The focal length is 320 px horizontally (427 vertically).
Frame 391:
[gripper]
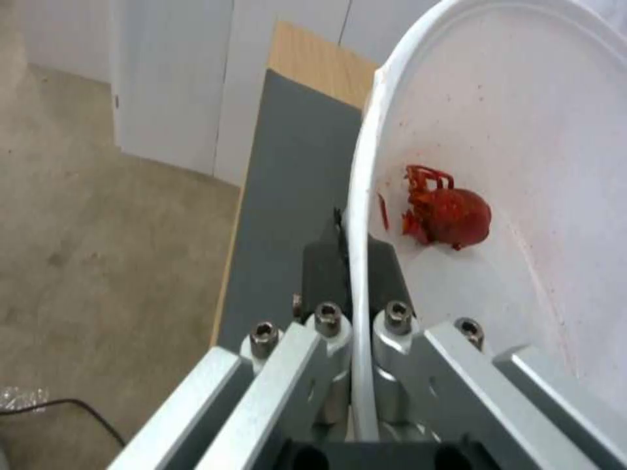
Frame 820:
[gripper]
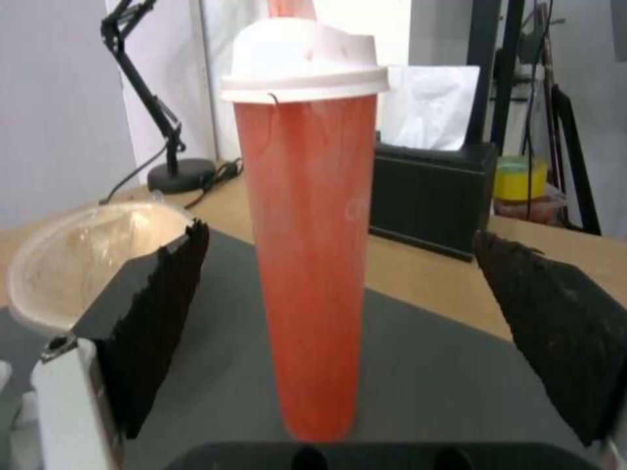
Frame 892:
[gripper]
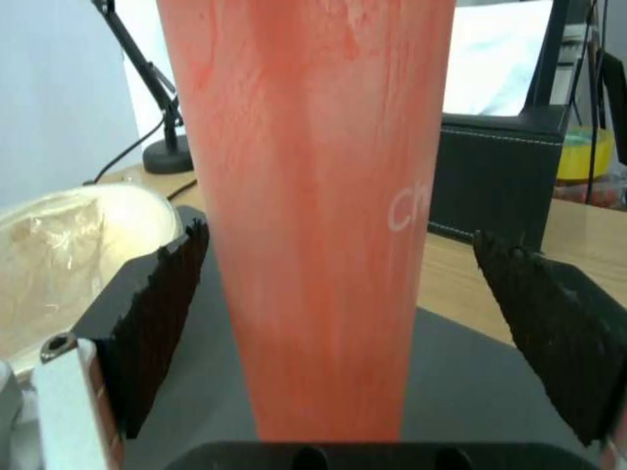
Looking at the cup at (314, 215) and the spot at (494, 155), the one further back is the spot at (494, 155).
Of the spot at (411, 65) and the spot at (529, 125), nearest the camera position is the spot at (411, 65).
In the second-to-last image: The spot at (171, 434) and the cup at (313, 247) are 169 millimetres apart.
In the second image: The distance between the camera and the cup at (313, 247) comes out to 158 millimetres.
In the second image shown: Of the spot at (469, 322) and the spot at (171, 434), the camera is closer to the spot at (171, 434).
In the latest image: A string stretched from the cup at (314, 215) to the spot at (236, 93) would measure 26 millimetres.
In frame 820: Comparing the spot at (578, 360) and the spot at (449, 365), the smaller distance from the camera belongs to the spot at (578, 360).
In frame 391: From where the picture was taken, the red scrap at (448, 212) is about 191 millimetres away.
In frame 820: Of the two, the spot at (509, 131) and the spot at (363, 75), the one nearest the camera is the spot at (363, 75).
